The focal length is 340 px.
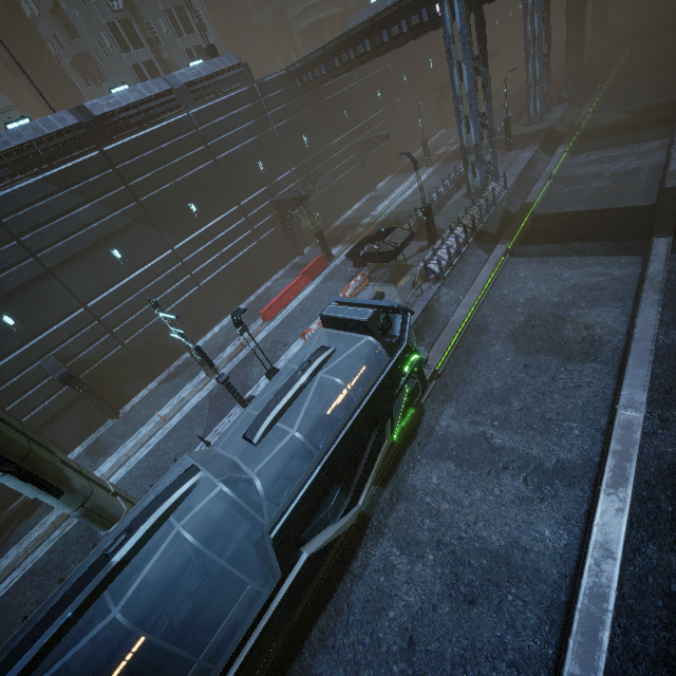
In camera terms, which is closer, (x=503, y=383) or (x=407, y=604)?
(x=407, y=604)

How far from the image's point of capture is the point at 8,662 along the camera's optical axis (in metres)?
5.41

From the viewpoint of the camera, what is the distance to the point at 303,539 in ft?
27.5

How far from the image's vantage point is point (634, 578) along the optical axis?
793cm

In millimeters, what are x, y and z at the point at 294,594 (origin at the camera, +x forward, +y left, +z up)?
(8328, 1080, -6311)

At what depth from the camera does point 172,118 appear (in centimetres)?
2059

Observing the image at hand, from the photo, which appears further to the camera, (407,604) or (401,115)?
(401,115)

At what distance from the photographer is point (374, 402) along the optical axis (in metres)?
9.74

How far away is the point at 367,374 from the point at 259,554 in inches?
226

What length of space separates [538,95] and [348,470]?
37.1 metres

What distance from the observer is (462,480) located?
11.2 metres

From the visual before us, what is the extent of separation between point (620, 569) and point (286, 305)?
1965 centimetres

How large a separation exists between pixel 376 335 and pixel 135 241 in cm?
1774

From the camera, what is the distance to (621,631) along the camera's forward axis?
24.3ft

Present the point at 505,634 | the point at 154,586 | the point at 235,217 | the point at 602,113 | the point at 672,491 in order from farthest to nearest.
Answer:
1. the point at 602,113
2. the point at 235,217
3. the point at 672,491
4. the point at 505,634
5. the point at 154,586

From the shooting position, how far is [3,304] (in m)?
16.4

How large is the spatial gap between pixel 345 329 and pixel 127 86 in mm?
22009

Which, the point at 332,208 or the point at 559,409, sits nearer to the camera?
the point at 559,409

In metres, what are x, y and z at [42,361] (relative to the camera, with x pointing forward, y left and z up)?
(17.33, 15.14, -1.22)

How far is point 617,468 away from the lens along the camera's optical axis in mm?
9148

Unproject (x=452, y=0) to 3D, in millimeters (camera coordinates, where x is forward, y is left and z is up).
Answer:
(18906, -6410, 18877)

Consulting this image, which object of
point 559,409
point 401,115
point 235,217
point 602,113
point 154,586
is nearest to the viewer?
point 154,586

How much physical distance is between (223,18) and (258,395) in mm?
57955
